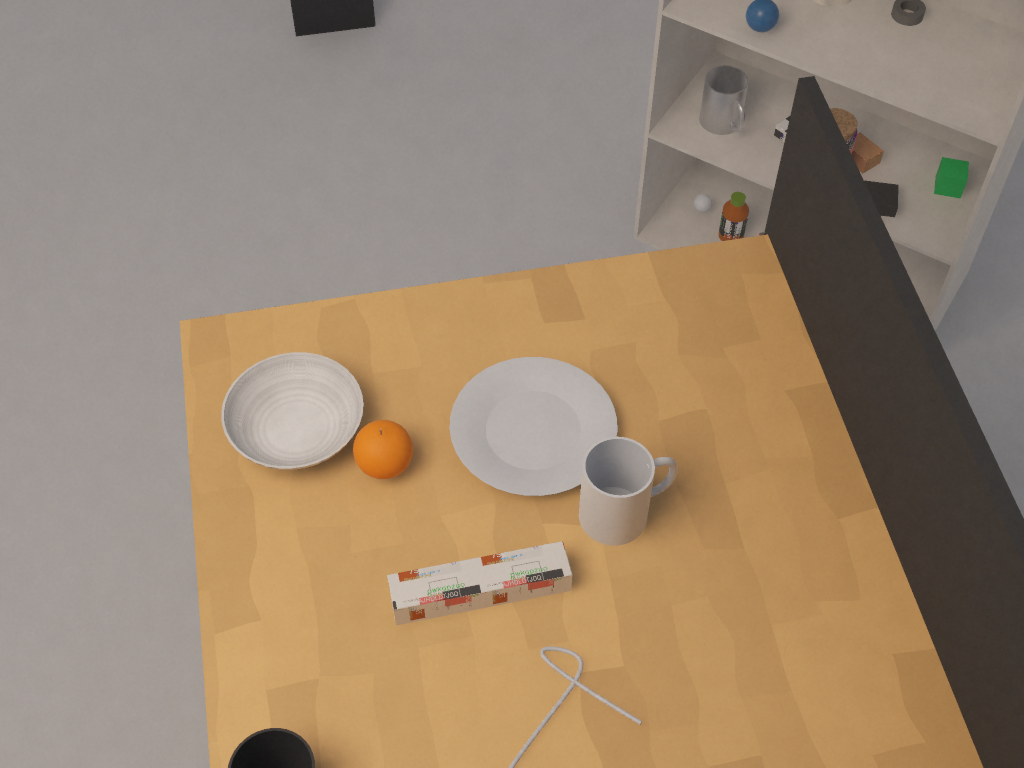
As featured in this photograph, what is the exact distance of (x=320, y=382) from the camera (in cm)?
172.5

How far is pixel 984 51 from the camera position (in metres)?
2.38

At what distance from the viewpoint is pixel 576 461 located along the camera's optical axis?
1.67 m

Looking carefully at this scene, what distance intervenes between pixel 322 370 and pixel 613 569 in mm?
441

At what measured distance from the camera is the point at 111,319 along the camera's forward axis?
2800 mm

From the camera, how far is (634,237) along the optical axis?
2.93 metres

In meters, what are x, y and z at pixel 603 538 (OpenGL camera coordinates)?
(0.106, -0.179, -1.600)

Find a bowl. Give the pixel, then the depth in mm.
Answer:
(292,410), 1715 mm

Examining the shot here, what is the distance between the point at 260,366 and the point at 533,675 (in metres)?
0.52

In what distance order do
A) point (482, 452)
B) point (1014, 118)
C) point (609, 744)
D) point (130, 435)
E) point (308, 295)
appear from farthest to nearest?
1. point (308, 295)
2. point (130, 435)
3. point (1014, 118)
4. point (482, 452)
5. point (609, 744)

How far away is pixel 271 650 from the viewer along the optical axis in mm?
1531

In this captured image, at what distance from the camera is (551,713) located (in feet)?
4.87

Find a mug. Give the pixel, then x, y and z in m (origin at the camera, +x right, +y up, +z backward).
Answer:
(619,477), at (0.127, -0.110, -1.633)

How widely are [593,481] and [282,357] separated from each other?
41.8cm

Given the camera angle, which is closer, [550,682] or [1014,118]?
[550,682]

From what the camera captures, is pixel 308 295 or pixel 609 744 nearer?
pixel 609 744

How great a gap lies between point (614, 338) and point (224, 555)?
56.3 cm

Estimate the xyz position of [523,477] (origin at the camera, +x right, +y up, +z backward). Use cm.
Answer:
(1.4, -11.2, -165.2)

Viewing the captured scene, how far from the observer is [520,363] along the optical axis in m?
1.75
